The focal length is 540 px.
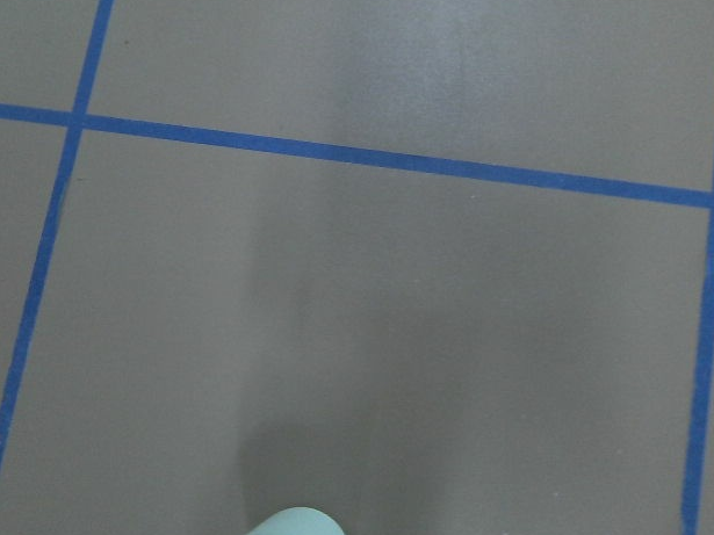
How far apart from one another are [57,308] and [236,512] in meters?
0.167

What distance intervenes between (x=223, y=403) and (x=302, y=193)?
0.136 meters

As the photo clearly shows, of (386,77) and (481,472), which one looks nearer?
(481,472)

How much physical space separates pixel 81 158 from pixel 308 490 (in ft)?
0.825

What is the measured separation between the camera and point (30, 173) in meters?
0.344

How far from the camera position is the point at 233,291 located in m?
0.327

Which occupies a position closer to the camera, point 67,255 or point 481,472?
point 481,472

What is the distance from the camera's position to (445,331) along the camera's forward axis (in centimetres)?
31.7

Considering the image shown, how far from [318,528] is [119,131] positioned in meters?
0.269

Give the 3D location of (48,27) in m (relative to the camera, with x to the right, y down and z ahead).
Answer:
(-0.208, -0.162, 0.358)

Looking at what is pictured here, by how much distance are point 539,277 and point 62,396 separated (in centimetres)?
29.7

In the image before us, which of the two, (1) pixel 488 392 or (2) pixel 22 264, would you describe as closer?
(1) pixel 488 392

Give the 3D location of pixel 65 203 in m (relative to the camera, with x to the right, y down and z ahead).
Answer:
(-0.186, -0.041, 0.340)

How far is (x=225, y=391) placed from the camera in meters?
0.319

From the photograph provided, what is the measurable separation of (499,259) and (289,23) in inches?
7.98

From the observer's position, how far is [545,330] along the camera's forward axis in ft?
1.030

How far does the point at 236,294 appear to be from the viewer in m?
0.327

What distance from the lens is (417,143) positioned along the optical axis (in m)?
0.333

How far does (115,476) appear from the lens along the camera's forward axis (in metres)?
0.316

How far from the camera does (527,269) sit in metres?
0.319

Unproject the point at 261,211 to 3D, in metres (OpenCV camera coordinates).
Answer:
(-0.059, -0.035, 0.333)
